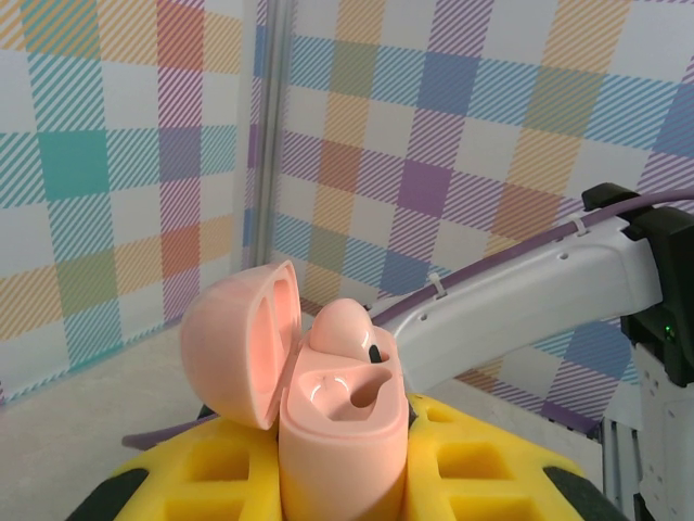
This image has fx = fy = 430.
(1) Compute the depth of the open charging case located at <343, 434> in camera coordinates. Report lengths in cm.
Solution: 5.8 centimeters
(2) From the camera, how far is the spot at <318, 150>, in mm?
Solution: 845 millimeters
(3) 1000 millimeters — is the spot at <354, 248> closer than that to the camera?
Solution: yep
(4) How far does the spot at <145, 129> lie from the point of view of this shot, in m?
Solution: 0.639 meters
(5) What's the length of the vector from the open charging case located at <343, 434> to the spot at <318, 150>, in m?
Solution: 0.826 meters
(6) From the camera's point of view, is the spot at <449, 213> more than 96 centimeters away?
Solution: nope
